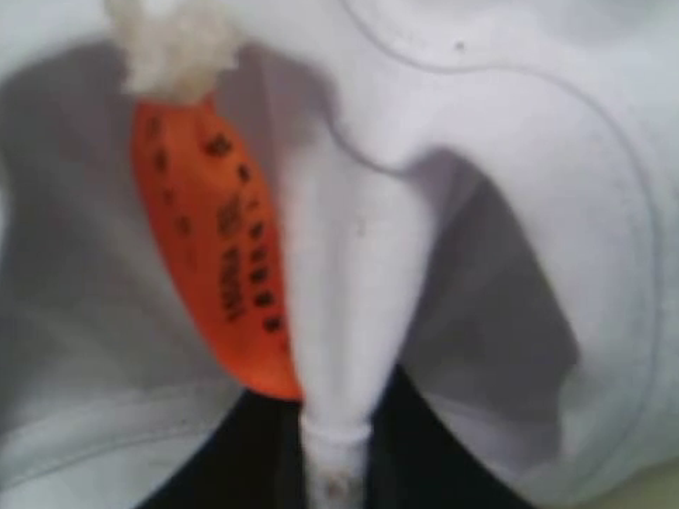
Q1. Tell me how far it is between the orange neck tag located at (208,243) and the point at (419,484).
A1. 4 cm

Q2. What's the distance to the orange neck tag located at (208,243) from the camera position?
A2. 10 cm

Q3. The point at (461,194) is it farther from camera than the point at (293,470)?
A3. yes

Q4. I want the one farther from the camera, the point at (326,339) or the point at (419,484).
A4. the point at (326,339)

Q5. What's the camera's distance to the point at (110,166)?
A5. 10 cm

Q6. camera to the point at (238,75) distance pls
A6. 10 cm

